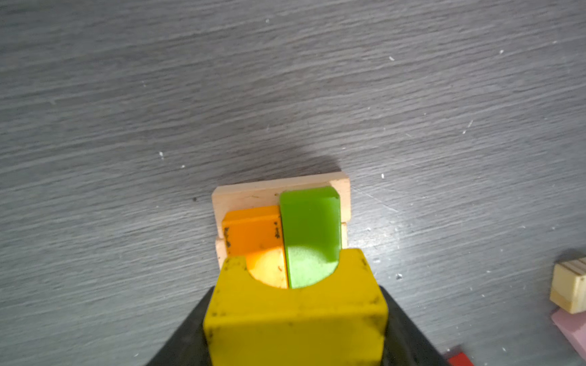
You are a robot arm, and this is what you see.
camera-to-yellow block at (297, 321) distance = 69 millimeters
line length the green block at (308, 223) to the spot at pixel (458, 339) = 168 millimeters
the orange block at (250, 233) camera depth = 110 millimeters
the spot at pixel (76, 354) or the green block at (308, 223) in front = the green block at (308, 223)
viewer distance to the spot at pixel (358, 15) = 115 millimeters
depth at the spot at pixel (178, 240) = 138 millimeters
